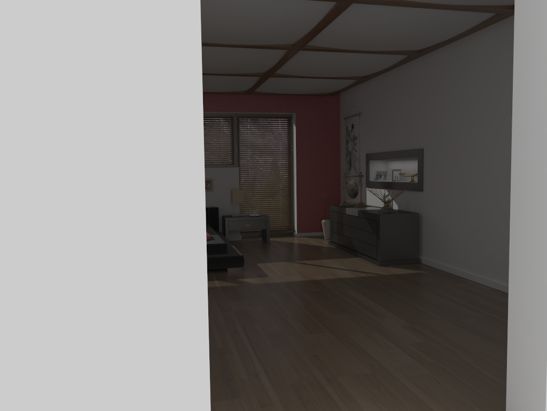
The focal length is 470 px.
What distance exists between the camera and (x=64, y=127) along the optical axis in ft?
4.20

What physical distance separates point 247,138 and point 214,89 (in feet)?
4.33

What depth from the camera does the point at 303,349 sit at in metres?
3.00

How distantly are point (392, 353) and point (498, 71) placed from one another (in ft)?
9.43

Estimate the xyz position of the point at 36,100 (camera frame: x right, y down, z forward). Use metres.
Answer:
(-0.63, -0.28, 1.26)

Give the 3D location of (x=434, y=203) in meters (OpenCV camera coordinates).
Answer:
(1.84, -0.03, 5.43)

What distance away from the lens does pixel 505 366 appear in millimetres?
2703

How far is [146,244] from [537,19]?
5.10 ft

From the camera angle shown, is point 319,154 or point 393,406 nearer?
point 393,406

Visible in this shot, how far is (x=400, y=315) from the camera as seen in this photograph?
3.67 m

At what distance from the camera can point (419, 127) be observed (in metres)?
5.69

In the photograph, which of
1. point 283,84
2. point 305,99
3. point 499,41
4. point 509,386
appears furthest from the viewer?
point 305,99

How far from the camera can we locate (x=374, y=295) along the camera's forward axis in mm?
4279

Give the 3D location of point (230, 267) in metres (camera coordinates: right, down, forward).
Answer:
(-0.48, 0.69, 5.33)

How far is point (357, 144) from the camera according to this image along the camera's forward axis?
7.44 metres

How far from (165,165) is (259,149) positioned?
6778 millimetres

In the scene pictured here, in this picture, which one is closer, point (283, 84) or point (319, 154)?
point (283, 84)

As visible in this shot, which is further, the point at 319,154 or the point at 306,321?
the point at 319,154

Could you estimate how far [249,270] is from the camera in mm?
5423

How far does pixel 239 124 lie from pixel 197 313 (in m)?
6.83

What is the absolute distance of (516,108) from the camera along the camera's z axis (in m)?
1.80

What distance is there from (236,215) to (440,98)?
3562mm

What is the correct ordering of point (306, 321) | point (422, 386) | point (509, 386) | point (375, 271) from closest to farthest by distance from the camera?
point (509, 386) → point (422, 386) → point (306, 321) → point (375, 271)
